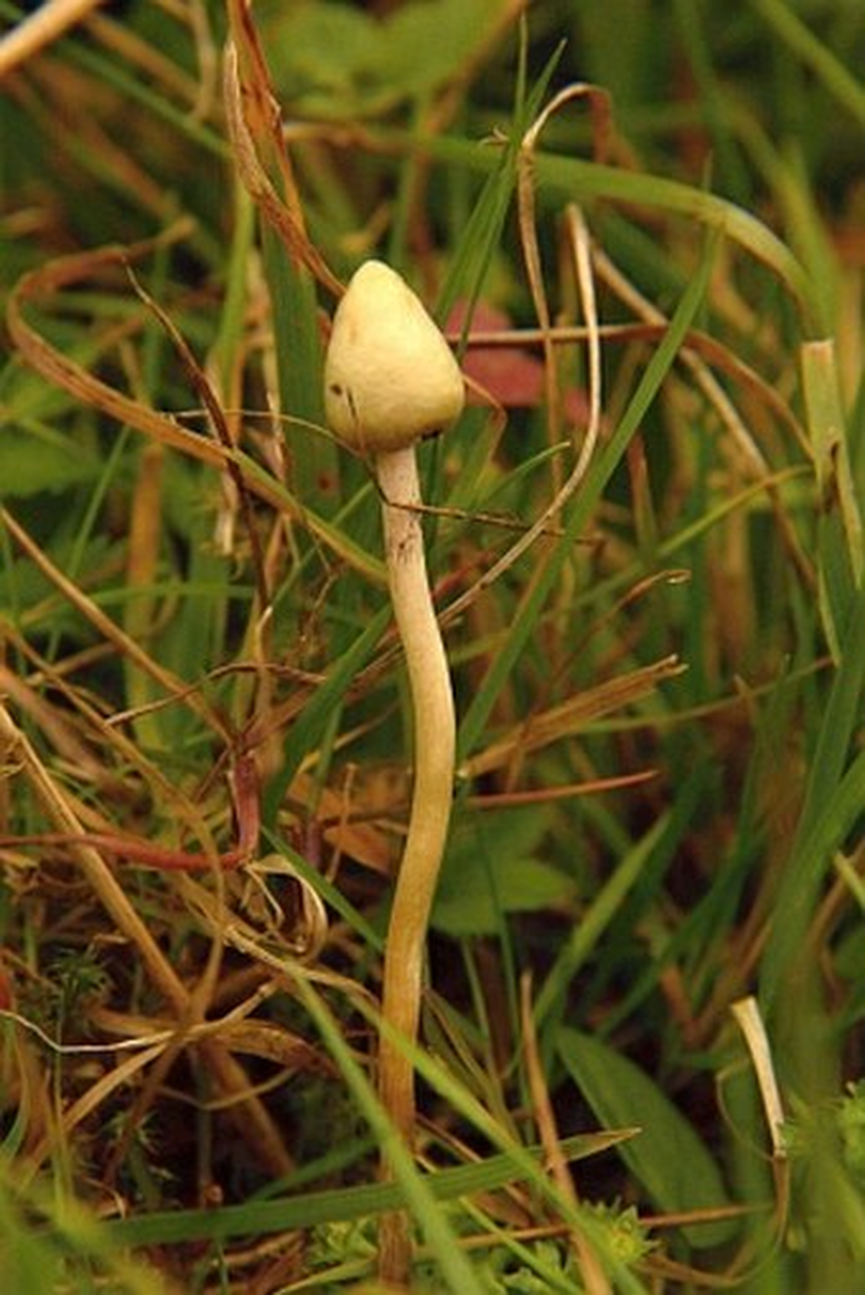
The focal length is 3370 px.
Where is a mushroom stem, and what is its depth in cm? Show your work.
Location: (423, 807)
Endpoints: (400, 1281), (408, 449)
Size in pixels = sqrt((408 - 400)**2 + (1281 - 449)**2) = 832 px
Real size ~ 6.5 cm
Depth = focal length * real size / size in pixels = 3370 * 6.5 / 832 = 26.3 cm
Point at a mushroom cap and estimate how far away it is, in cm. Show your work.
Location: (387, 367)
Endpoints: (372, 260), (400, 449)
Size in pixels = sqrt((400 - 372)**2 + (449 - 260)**2) = 191 px
Real size ~ 1.4 cm
Depth = focal length * real size / size in pixels = 3370 * 1.4 / 191 = 24.7 cm
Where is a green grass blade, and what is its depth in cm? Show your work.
Location: (586, 505)
Endpoints: (459, 759), (713, 240)
Size in pixels = sqrt((713 - 459)**2 + (759 - 240)**2) = 578 px
Real size ~ 4.8 cm
Depth = focal length * real size / size in pixels = 3370 * 4.8 / 578 = 28.0 cm
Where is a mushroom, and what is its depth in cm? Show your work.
Location: (387, 428)
Endpoints: (387, 268), (403, 1275)
Size in pixels = sqrt((403 - 387)**2 + (1275 - 268)**2) = 1007 px
Real size ~ 7.5 cm
Depth = focal length * real size / size in pixels = 3370 * 7.5 / 1007 = 25.1 cm
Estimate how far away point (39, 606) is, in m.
0.311
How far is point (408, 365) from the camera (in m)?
0.247
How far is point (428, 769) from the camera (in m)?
0.261
